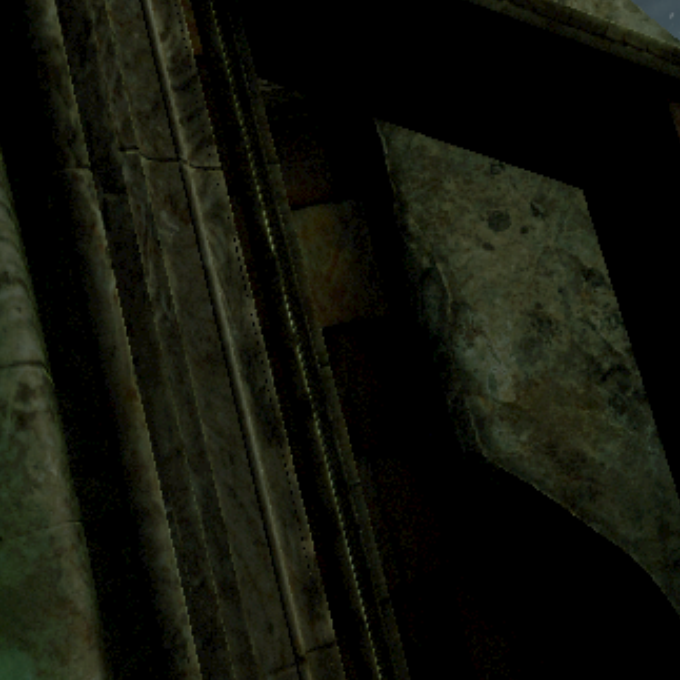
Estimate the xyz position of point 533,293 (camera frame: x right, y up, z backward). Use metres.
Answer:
(1.54, 0.34, -5.76)

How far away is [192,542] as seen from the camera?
121cm

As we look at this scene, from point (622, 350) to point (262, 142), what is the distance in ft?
12.0

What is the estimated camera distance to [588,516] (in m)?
5.41

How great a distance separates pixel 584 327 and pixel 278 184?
3.30m

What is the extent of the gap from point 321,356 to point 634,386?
138 inches

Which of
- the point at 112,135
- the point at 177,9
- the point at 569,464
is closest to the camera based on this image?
the point at 112,135

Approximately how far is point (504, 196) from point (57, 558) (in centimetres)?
555

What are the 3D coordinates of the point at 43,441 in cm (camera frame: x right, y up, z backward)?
(-44, -15, -95)

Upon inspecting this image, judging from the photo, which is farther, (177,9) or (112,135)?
(177,9)

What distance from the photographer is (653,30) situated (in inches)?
269

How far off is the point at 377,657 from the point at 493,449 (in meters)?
2.92

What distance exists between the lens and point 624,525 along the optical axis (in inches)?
214

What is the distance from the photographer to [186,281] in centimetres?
174

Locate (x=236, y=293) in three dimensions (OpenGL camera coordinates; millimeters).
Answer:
(-278, 117, -1804)

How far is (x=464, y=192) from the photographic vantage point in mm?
5977

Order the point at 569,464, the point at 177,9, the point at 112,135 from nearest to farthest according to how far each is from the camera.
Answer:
the point at 112,135, the point at 177,9, the point at 569,464

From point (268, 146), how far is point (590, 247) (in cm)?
343

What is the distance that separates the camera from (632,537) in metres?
5.43

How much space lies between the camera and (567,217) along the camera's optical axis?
5.95m

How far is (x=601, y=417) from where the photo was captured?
18.4 ft

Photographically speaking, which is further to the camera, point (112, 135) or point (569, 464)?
point (569, 464)
